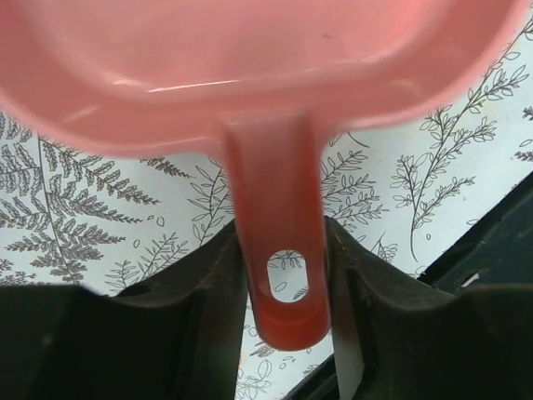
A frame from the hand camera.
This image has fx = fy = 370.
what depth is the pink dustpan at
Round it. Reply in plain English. 12cm, roughly.
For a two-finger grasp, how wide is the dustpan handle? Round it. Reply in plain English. It measures about 3cm.
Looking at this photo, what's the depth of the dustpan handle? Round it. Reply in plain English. About 11cm.
